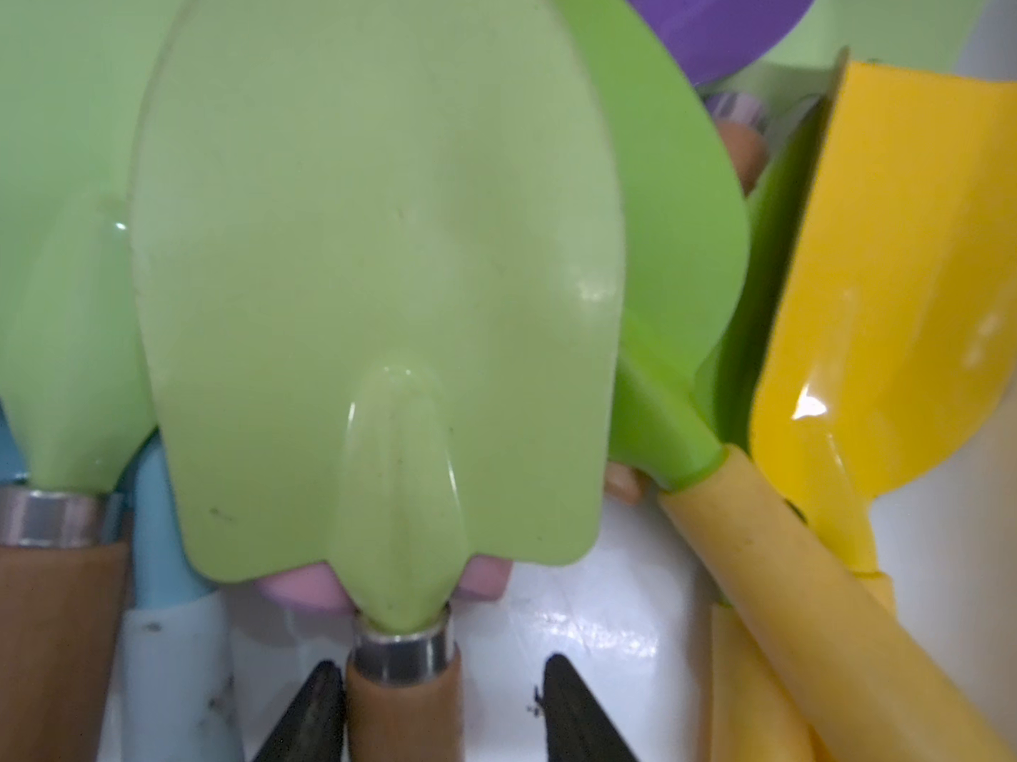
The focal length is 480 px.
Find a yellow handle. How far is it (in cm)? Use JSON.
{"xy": [919, 750], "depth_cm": 7.8}
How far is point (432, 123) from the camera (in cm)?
6.5
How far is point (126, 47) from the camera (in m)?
0.070
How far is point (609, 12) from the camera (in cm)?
7.7
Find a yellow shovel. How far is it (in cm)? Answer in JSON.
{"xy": [952, 170], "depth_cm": 9.8}
